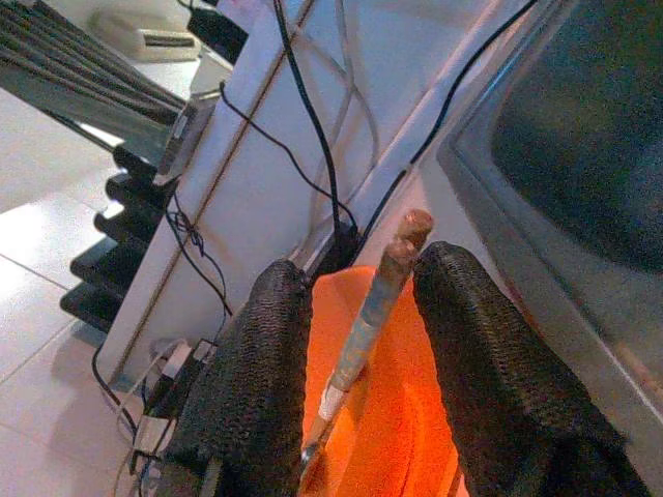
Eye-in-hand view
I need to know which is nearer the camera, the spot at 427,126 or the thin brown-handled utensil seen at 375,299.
the thin brown-handled utensil seen at 375,299
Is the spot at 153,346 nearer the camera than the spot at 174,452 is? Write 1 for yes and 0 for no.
0
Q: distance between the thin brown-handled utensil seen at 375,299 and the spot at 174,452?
around 5.7 cm
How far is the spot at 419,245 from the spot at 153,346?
around 71.8 cm
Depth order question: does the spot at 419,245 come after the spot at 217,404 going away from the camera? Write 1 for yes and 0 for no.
1
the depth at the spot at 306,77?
around 46.2 cm
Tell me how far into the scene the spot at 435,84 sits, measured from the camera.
around 46.7 cm
